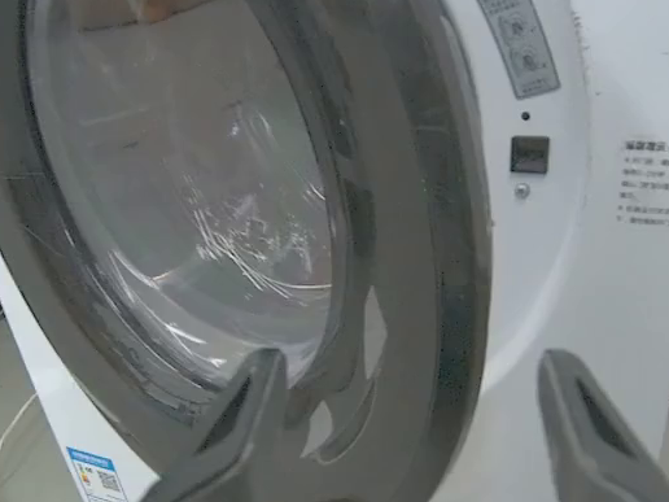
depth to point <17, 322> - 0.650 metres
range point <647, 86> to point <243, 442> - 0.305 metres
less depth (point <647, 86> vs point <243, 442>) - Point <243, 442>
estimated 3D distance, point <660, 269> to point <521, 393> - 0.126 metres
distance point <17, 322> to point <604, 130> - 0.572 metres
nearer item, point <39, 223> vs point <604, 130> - Point <604, 130>
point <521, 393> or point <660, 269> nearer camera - Point <660, 269>
